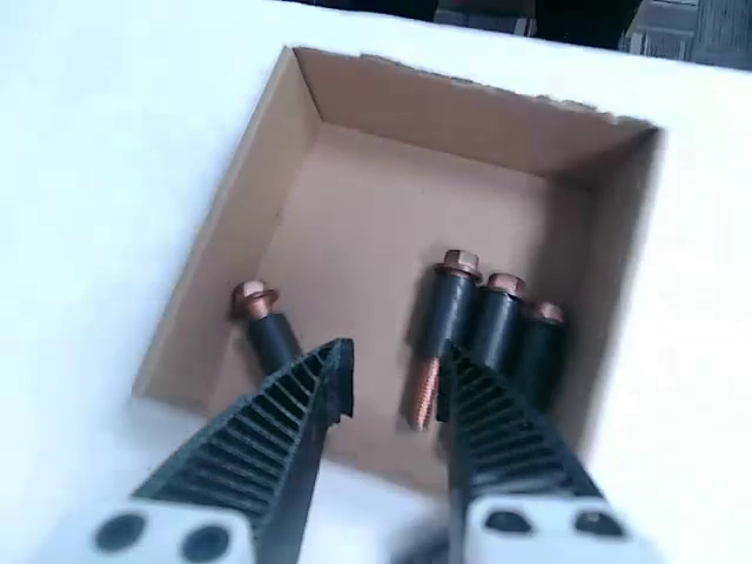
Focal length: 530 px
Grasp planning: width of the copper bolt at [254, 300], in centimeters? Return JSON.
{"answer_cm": 1.9}

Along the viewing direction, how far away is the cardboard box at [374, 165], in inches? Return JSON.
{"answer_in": 9.9}

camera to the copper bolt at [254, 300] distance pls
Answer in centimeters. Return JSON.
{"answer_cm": 22.3}

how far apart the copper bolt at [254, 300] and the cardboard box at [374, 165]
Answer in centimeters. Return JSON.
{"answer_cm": 8.6}

